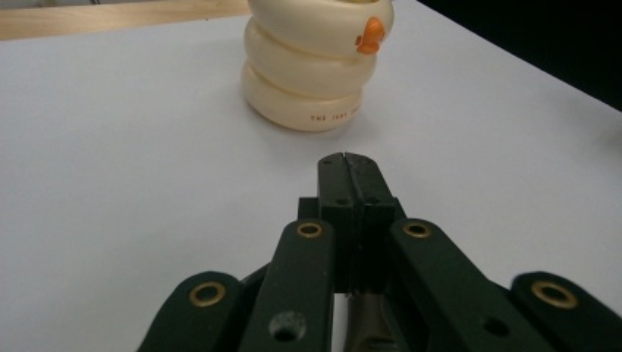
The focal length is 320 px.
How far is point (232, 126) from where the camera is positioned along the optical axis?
246 millimetres

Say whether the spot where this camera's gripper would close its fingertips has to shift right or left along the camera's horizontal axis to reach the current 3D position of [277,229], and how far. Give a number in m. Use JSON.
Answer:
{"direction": "left", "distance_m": 0.030}

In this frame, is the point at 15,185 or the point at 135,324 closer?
the point at 135,324

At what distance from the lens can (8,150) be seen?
19.0 centimetres

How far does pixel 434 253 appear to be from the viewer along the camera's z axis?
0.066m

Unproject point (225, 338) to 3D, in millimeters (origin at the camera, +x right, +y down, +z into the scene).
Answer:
(-14, 26, 52)

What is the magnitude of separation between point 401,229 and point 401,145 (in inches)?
8.39

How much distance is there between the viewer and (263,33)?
21.3cm

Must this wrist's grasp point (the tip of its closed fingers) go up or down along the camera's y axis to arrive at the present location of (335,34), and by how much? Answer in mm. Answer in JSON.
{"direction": "up", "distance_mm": 88}

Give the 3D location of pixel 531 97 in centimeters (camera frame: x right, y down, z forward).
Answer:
(27.7, -9.9, 39.6)

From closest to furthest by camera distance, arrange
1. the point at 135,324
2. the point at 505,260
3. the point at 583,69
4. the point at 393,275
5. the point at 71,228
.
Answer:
1. the point at 393,275
2. the point at 135,324
3. the point at 71,228
4. the point at 505,260
5. the point at 583,69

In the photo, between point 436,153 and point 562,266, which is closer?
point 562,266

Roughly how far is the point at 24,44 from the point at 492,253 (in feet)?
1.299

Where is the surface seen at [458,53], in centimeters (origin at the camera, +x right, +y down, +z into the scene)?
(20.4, -17.0, 43.8)

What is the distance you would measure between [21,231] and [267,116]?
0.162 metres

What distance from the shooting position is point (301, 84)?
0.219 m

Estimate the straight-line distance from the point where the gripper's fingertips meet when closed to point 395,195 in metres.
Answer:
0.134

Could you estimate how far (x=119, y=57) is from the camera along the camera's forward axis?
0.273 m

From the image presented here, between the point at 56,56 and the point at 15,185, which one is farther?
the point at 56,56

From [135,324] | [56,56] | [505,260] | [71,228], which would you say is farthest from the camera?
[56,56]

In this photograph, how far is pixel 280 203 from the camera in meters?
0.208

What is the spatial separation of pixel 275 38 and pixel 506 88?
0.330m

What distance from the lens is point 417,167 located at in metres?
0.261

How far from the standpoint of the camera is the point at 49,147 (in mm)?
198

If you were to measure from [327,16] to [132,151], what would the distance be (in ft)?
0.498

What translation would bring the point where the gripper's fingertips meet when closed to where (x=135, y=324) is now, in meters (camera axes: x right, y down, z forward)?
(-0.090, 0.066, 0.033)

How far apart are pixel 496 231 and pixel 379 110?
0.145 meters
